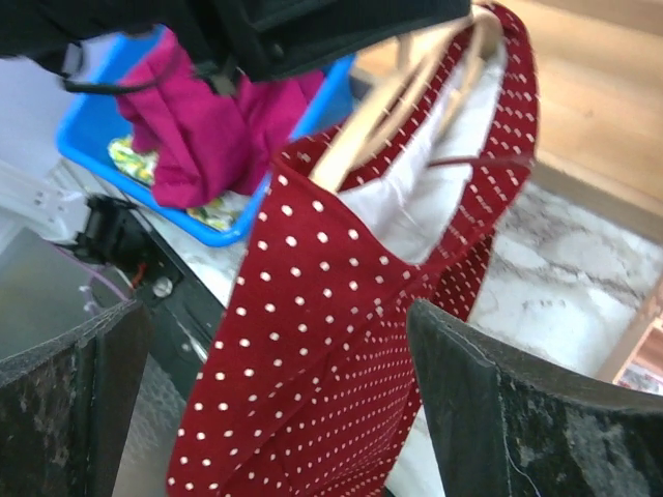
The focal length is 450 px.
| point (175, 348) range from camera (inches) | 24.2 |
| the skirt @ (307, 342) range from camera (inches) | 7.6 |
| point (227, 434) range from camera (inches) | 7.4 |
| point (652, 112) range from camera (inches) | 20.8 |
